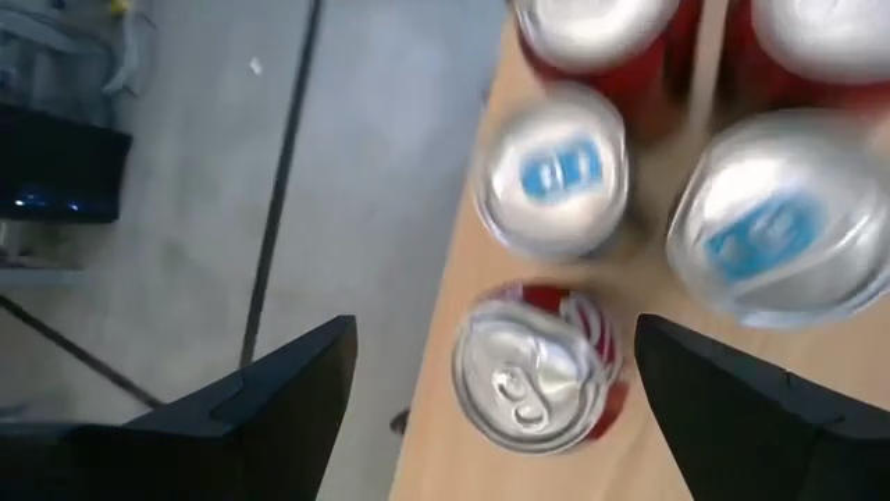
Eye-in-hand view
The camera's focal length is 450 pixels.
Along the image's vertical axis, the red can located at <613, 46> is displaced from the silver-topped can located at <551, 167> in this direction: up.
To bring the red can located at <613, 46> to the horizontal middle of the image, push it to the left.
